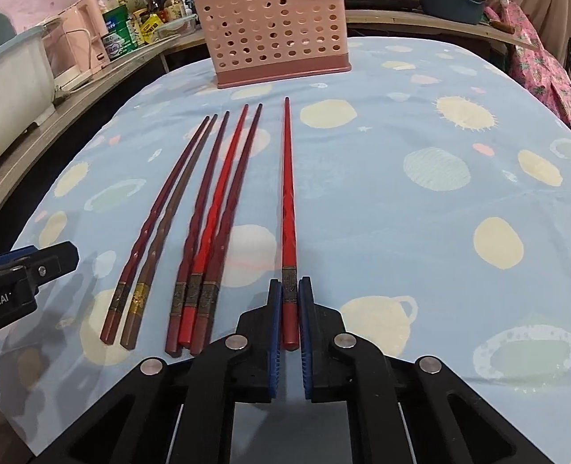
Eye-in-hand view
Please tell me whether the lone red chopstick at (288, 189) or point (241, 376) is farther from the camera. The lone red chopstick at (288, 189).
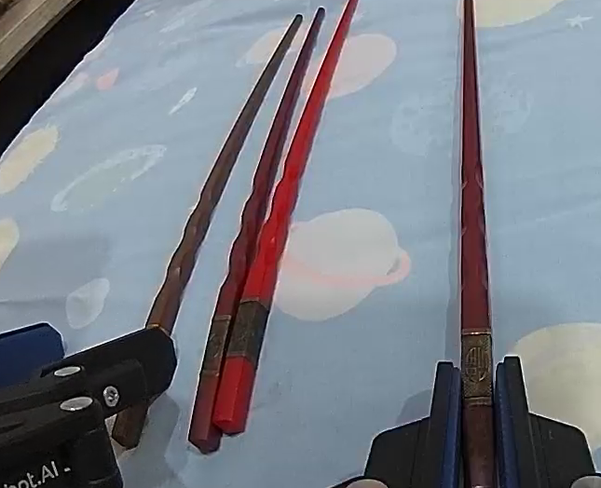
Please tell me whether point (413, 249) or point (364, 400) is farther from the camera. Point (413, 249).
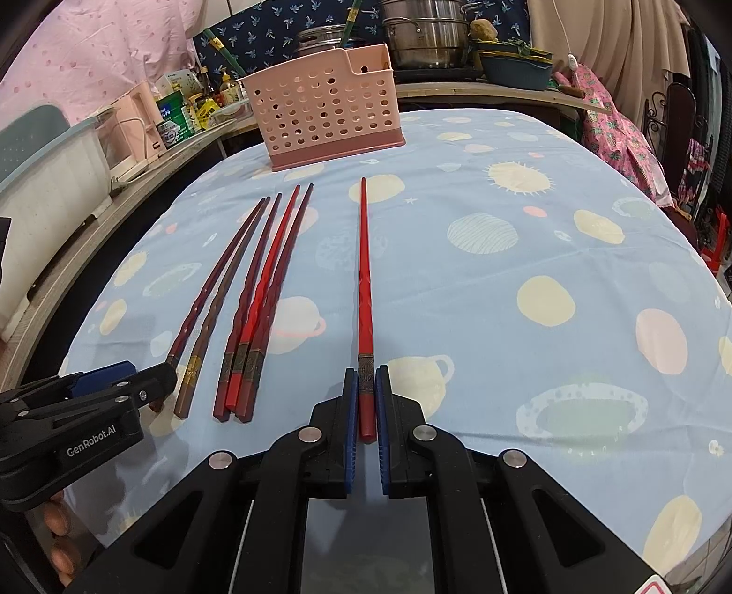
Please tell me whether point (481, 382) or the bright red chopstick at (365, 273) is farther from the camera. The bright red chopstick at (365, 273).
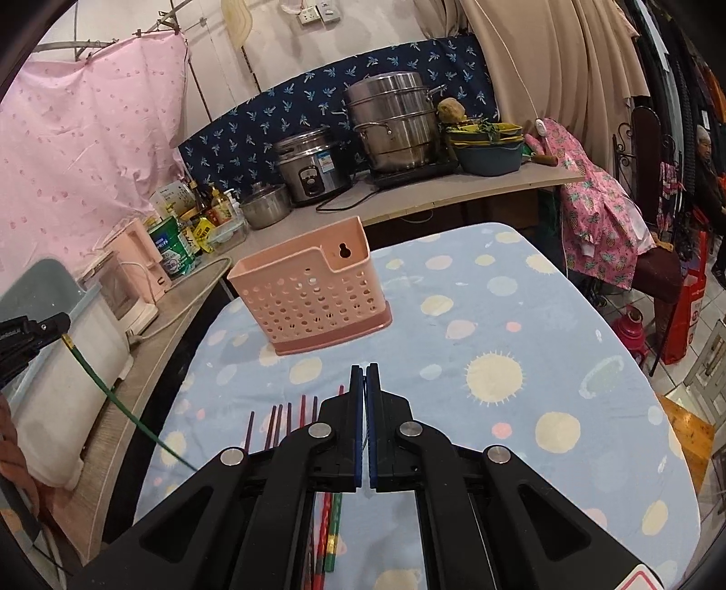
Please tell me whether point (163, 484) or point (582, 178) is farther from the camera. Point (582, 178).
